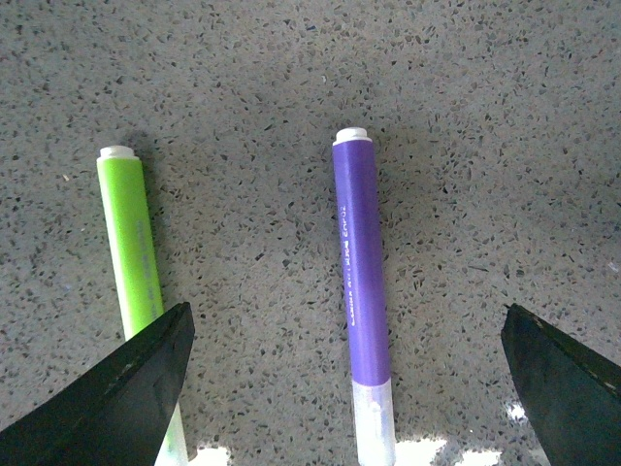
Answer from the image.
<question>Estimate how much forward motion is left before the fingertips draw even with the purple pen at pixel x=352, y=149. I need it in metres. Roughly is fine. Just the number.</question>
<answer>0.06</answer>
<question>in my own camera frame should I move up or down so I'm pointing straight at the purple pen</question>
<answer>up</answer>
